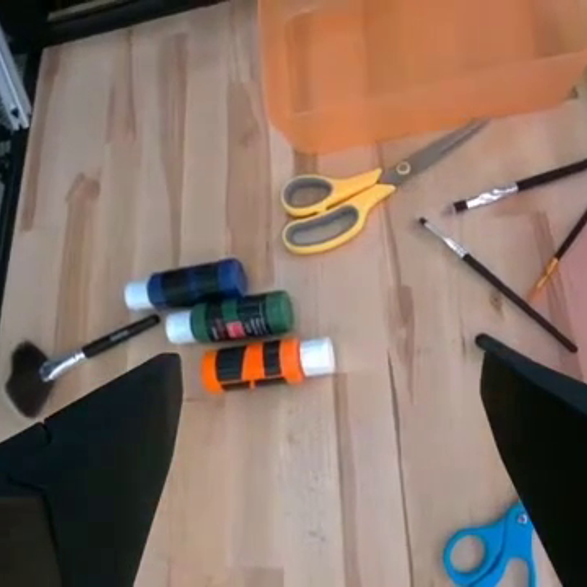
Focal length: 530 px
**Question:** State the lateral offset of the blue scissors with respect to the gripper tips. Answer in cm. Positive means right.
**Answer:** 12.6

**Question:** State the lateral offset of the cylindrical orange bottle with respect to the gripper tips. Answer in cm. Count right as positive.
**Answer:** -1.3

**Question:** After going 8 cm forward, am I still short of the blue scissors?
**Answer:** Yes

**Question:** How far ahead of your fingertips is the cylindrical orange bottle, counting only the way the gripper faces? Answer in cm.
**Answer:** 25.4

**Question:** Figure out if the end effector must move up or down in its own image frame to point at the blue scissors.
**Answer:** down

